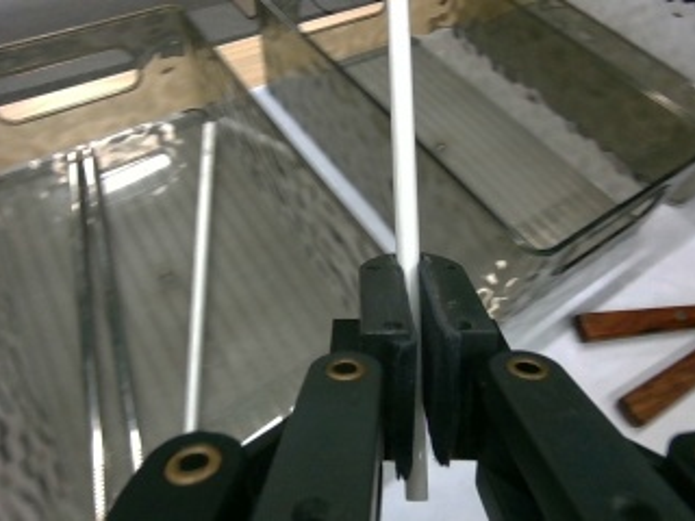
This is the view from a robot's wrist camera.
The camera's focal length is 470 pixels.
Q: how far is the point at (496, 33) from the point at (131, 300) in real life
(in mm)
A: Approx. 310 mm.
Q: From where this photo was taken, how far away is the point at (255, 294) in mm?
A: Approx. 263 mm.
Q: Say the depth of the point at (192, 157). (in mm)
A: Approx. 320 mm.
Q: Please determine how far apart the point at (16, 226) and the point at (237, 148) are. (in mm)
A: Approx. 136 mm.
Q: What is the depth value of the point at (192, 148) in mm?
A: Approx. 324 mm.
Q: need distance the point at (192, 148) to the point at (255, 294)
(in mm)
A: Approx. 124 mm.
